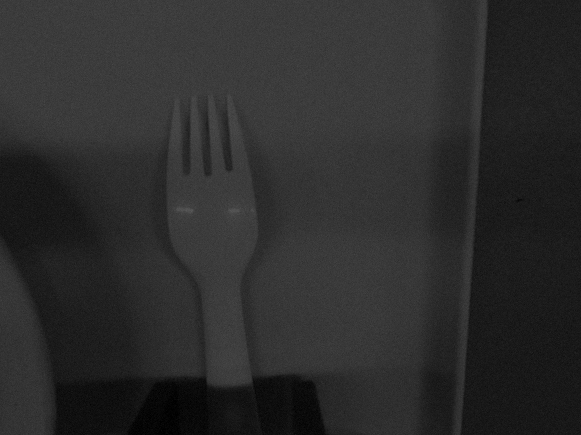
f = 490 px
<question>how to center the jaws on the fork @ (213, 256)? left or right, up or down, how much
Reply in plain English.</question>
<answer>The offset is 0.5 centimeters left and 5.4 centimeters up.</answer>
